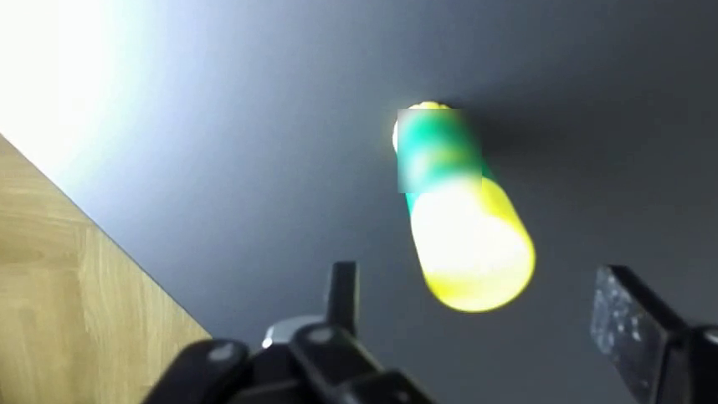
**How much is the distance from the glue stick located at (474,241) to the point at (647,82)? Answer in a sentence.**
It comes to 13.9 cm.

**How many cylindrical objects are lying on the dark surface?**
There is one cylindrical object.

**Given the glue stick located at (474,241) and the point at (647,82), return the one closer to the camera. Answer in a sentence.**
The closer one is the glue stick located at (474,241).

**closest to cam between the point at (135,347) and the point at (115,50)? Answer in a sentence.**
The point at (115,50) is the nearer one.

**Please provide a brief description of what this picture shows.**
A yellow and green cylindrical object lies on a dark surface in front of a black gripper, with a light brown, wood-grained area at the lower left.

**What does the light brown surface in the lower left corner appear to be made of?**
Wood

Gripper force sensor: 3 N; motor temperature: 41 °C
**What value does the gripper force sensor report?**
3 N

